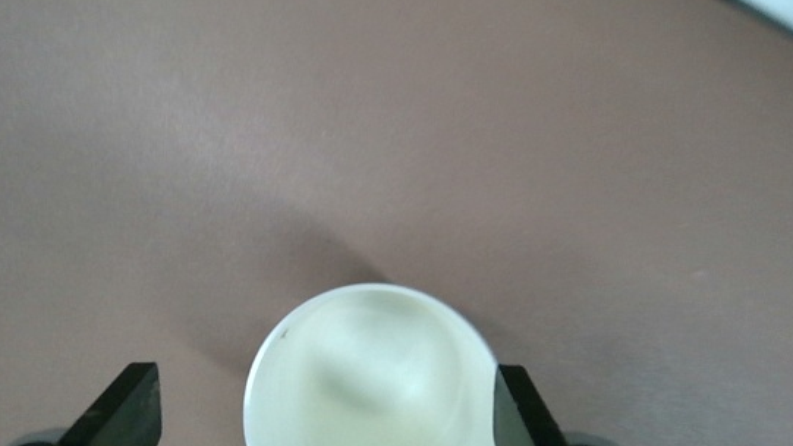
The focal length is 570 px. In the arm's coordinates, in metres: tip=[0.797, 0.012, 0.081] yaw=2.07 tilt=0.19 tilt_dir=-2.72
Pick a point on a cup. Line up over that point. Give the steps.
Cup: pixel (368, 398)
Going straight down, the gripper lands at: (336, 346)
Gap right in the image: about 0.013 m
Gap up in the image: about -0.022 m
Image right, in the arm's axes = (cos(yaw), sin(yaw)) = (cos(2.07), sin(2.07)) = (-0.479, 0.878)
Image up, in the arm's axes = (-sin(yaw), cos(yaw)) = (-0.878, -0.479)
Move = gap right * image right + gap up * image up = 0.013 * (-0.479, 0.878) + (-0.022) * (-0.878, -0.479) = (0.013, 0.022) m
New position = tip + move = (0.797, 0.012) + (0.013, 0.022) = (0.810, 0.034) m
Length of the move = sqrt(0.013^2 + 0.022^2) = 0.026 m
Already lined up (within 0.02 m)? 0.026 >= 0.02, so no
